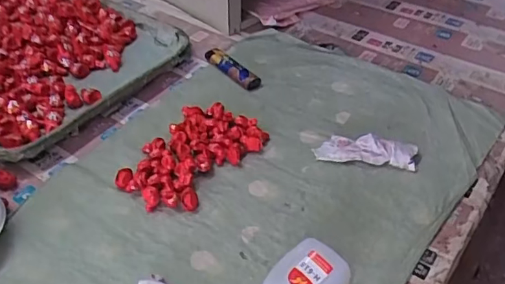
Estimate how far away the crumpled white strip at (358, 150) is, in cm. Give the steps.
Endpoints: (312, 149), (414, 161)
True size ≈ 9.1 cm
Size in the image = sqrt((414 - 312)^2 + (161 - 149)^2) = 103 px
Focal length ≈ 500 px
Depth = focal length * true size / size in the image = 500 * 9.1 / 103 = 44.2 cm
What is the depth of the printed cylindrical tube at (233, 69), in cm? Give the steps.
Endpoints: (207, 51), (258, 87)
True size ≈ 6.7 cm
Size in the image = sqrt((258 - 207)^2 + (87 - 51)^2) = 62 px
Depth = focal length * true size / size in the image = 500 * 6.7 / 62 = 54.0 cm
